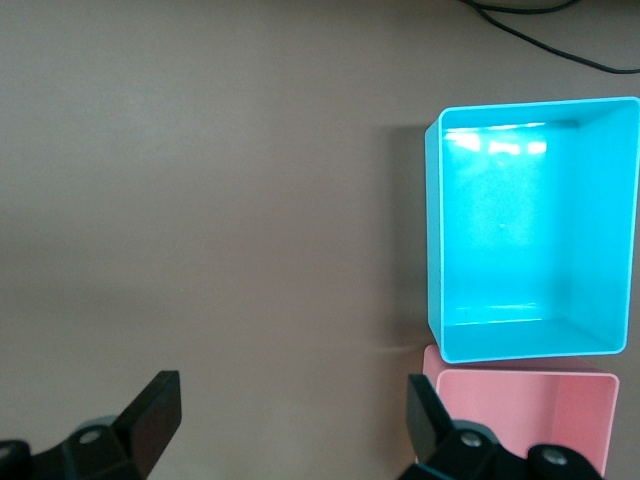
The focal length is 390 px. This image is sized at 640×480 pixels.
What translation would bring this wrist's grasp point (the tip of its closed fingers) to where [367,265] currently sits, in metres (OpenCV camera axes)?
(0.078, -0.024, 0.417)

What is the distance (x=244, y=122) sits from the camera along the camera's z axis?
0.548m

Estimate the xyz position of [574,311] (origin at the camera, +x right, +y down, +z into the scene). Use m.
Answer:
(0.380, 0.105, 0.578)

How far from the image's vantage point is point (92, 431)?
11.0cm

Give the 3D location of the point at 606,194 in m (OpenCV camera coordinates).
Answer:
(0.376, -0.062, 0.507)

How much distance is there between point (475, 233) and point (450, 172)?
0.324 ft

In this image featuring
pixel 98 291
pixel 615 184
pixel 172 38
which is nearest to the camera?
pixel 615 184

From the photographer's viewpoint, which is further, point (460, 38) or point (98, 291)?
point (98, 291)

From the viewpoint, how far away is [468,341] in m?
0.543

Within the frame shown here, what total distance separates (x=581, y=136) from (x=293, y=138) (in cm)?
41.2

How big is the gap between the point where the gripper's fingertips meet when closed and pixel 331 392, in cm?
48.3

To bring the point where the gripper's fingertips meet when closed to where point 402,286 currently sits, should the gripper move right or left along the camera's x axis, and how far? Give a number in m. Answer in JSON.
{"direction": "right", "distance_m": 0.132}

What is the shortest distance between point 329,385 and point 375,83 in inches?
18.05

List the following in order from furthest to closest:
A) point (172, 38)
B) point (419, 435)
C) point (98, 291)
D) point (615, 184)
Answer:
point (98, 291), point (172, 38), point (615, 184), point (419, 435)

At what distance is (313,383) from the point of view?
0.609 m

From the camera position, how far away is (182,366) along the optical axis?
1.981 ft

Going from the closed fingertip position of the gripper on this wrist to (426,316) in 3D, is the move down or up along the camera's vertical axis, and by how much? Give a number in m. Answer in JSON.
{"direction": "down", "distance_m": 0.055}

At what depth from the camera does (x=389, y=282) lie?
1.920ft

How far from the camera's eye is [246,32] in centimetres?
52.9

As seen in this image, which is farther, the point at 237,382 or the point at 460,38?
the point at 237,382

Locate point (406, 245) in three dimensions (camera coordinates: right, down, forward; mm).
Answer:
(125, 6, 577)

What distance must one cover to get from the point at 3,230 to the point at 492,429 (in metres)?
0.817

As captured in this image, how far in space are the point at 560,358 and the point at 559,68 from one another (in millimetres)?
417

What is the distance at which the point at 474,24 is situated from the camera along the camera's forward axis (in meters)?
0.529

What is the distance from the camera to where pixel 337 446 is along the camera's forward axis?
0.626 metres

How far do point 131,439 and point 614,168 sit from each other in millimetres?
594

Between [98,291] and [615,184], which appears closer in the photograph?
[615,184]
